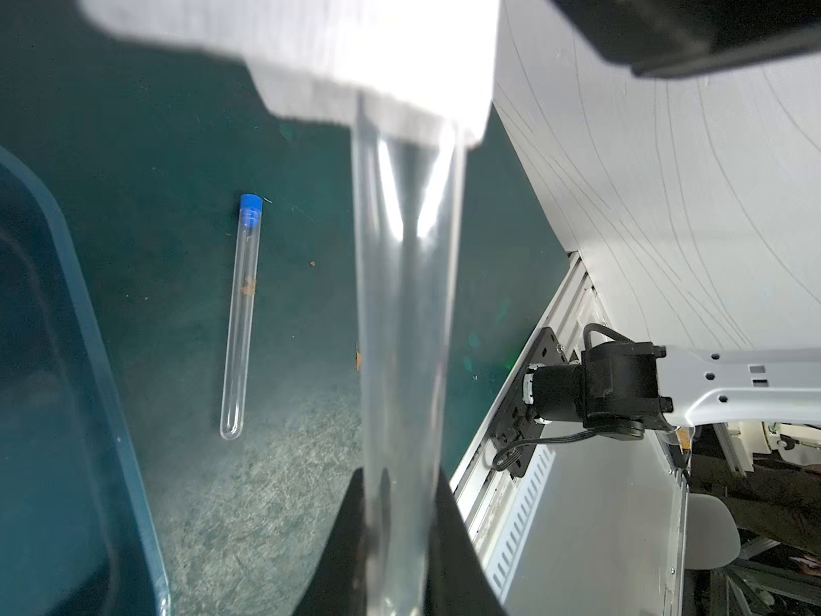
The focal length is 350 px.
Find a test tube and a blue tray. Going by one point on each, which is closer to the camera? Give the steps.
Test tube: at (249, 223), depth ~ 25.4 cm
Blue tray: at (36, 542), depth ~ 16.4 cm
Compare the depths: 16.4 < 25.4
Answer: blue tray
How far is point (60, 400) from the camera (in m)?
0.18
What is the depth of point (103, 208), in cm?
20.7
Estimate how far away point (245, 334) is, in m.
0.24
